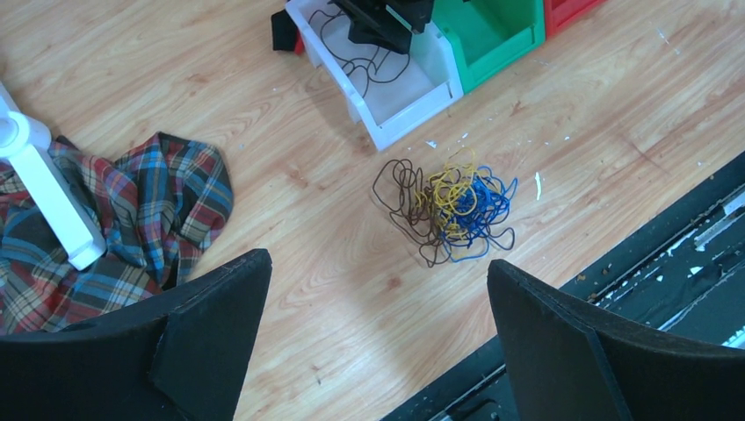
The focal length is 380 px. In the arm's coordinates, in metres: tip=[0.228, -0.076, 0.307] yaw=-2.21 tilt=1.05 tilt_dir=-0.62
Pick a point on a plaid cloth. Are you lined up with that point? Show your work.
Plaid cloth: at (133, 210)
Going straight down, the gripper lands at: (384, 274)
Offset right in the picture: about -0.260 m
Offset up in the picture: about 0.056 m
Picture right, in the arm's axes = (cos(yaw), sin(yaw)) = (cos(-2.21), sin(-2.21)) = (-0.597, -0.803)
Picture up, in the arm's axes = (-sin(yaw), cos(yaw)) = (0.803, -0.597)
Move = offset right * picture right + offset up * picture up = -0.260 * (-0.597, -0.803) + 0.056 * (0.803, -0.597) = (0.200, 0.175) m
Target = tip + move = (0.228, -0.076) + (0.200, 0.175) = (0.428, 0.099) m
Length of the move = sqrt(0.200^2 + 0.175^2) = 0.266 m
Lined up (within 0.02 m)? 0.266 >= 0.02, so no
